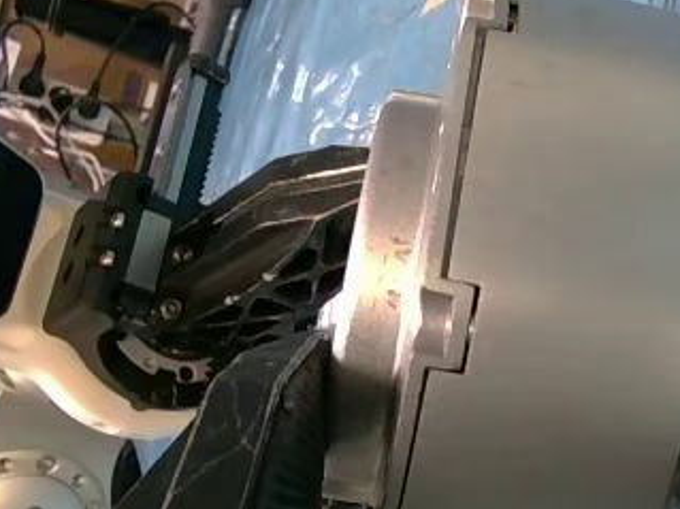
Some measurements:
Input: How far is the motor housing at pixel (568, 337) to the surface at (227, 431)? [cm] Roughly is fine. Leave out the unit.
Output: 3
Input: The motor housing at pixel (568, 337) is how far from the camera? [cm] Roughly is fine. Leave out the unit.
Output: 8
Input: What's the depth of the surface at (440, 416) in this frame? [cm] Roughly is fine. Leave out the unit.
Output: 8
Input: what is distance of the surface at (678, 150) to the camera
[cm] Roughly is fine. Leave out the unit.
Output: 9
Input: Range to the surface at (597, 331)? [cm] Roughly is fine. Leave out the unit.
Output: 8
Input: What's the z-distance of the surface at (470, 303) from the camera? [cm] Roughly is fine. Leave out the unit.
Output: 8
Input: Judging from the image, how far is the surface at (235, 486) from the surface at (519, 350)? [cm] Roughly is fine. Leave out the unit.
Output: 3
